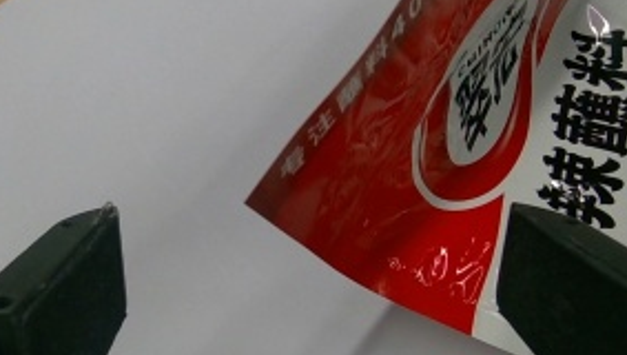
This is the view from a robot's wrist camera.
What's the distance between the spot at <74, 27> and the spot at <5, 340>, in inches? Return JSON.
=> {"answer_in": 11}
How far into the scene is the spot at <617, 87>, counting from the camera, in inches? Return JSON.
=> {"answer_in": 8}
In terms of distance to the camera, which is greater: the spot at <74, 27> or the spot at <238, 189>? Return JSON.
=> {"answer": "spot at <74, 27>"}
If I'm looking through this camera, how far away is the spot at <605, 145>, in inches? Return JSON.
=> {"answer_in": 8}
